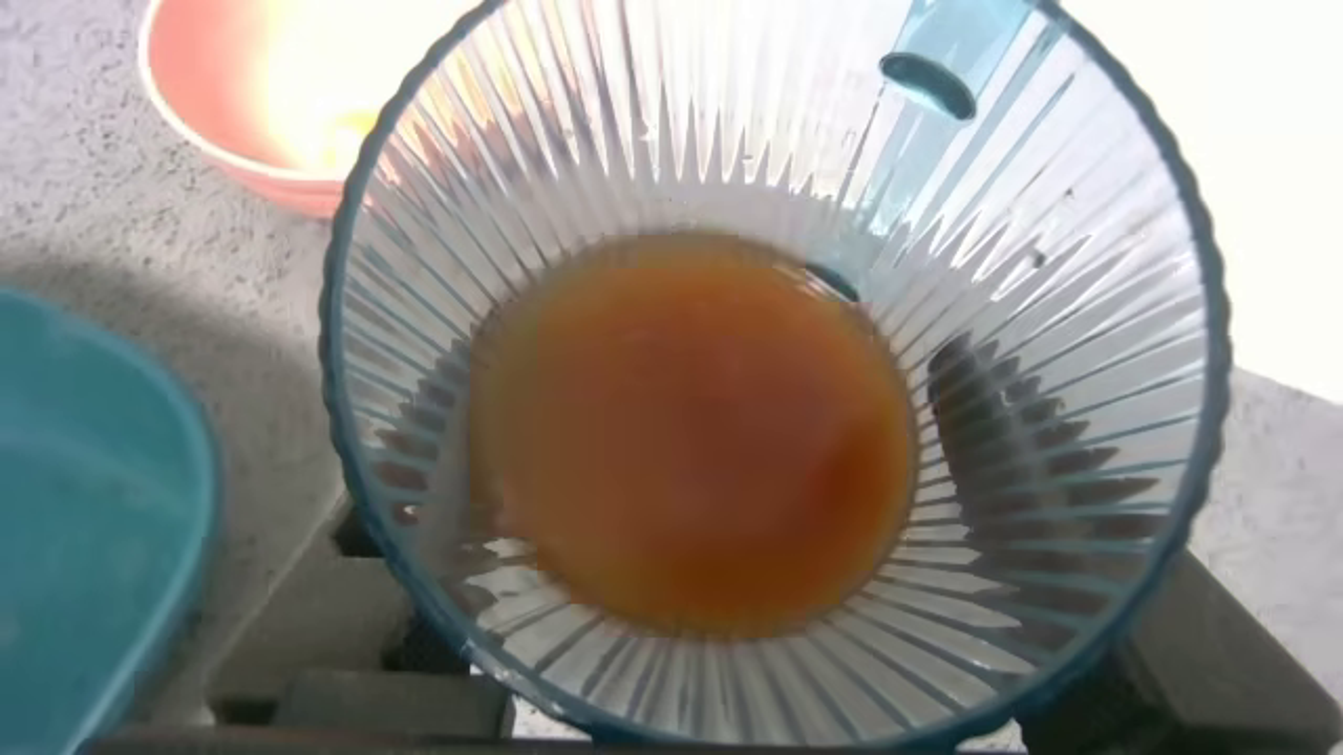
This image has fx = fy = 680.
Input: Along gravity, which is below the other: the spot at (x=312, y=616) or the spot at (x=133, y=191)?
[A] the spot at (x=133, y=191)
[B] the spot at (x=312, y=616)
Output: A
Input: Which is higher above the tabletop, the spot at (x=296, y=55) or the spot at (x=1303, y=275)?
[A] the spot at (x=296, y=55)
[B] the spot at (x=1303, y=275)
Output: B
